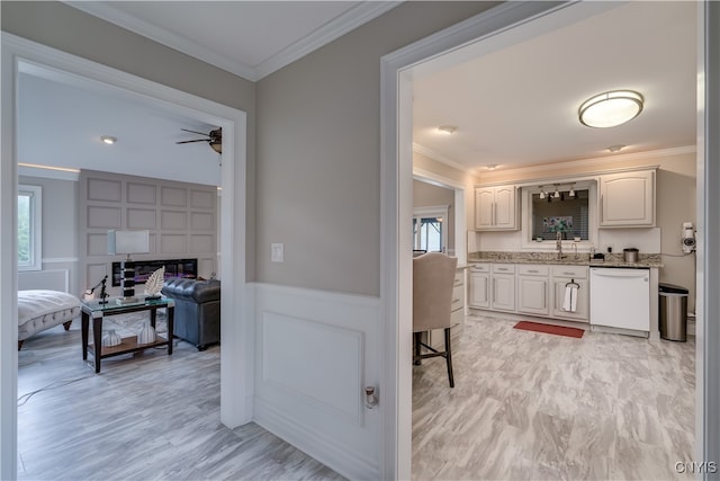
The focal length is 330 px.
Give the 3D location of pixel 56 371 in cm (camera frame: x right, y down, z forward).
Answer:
(-290, 125, 317)

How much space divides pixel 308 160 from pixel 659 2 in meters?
2.08

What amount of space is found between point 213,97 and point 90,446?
232 centimetres

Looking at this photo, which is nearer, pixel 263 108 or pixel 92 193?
pixel 263 108

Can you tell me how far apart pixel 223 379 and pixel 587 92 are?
146 inches

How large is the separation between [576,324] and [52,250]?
8.48m

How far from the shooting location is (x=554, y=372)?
3.18 m

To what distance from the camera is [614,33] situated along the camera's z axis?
203cm

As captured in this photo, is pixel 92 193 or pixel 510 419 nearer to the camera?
pixel 510 419

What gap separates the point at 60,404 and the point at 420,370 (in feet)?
9.73

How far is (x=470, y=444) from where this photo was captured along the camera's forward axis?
2.06m

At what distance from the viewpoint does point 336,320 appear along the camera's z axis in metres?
1.89

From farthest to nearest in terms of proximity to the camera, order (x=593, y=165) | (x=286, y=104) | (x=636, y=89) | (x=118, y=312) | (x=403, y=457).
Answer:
1. (x=593, y=165)
2. (x=118, y=312)
3. (x=636, y=89)
4. (x=286, y=104)
5. (x=403, y=457)

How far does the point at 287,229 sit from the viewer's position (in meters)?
2.18

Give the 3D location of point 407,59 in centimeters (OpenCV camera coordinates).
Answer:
(23, -87, 160)

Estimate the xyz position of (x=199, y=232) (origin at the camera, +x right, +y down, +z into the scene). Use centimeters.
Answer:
(-356, -17, 734)

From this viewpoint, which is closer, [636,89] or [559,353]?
[636,89]

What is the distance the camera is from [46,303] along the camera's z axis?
3865mm

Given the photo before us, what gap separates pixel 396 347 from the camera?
162 cm

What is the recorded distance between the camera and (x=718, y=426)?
3.33 ft

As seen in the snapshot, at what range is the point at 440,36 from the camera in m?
1.50

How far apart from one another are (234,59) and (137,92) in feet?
2.22

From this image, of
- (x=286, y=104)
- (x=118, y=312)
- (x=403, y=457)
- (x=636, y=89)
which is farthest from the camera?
(x=118, y=312)
